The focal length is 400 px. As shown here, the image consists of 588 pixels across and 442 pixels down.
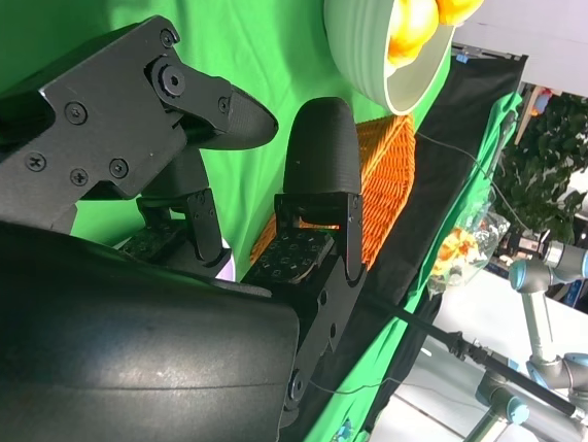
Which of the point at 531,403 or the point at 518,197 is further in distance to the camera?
the point at 518,197

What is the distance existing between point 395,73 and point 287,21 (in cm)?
15.6

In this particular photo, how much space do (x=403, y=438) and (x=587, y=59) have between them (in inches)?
82.90

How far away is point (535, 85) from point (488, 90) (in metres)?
1.68

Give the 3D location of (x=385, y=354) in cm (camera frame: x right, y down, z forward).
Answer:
(21.9, 32.0, 95.1)

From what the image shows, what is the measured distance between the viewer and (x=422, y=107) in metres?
0.69

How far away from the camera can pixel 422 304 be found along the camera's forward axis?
3.649ft

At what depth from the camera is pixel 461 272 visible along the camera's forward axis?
992mm

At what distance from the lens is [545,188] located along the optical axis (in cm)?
355.2

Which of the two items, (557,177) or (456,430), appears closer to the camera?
(456,430)

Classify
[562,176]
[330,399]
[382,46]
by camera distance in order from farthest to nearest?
1. [562,176]
2. [330,399]
3. [382,46]

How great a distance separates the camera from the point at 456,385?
1.47m

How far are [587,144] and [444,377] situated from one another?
10.715ft

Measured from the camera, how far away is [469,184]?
980mm

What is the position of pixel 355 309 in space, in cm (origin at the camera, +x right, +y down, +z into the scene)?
(14.3, 20.4, 92.3)

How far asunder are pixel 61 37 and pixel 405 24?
0.27 m

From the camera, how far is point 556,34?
6.690 feet

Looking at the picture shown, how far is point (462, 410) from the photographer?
158.7 centimetres

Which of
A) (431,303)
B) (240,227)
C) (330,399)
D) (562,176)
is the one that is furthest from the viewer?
(562,176)

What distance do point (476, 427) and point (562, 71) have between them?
199.7cm

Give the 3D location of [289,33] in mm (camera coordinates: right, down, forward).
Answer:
(-4, -167, 355)

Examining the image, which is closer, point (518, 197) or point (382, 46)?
point (382, 46)

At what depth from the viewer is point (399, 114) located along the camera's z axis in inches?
15.52
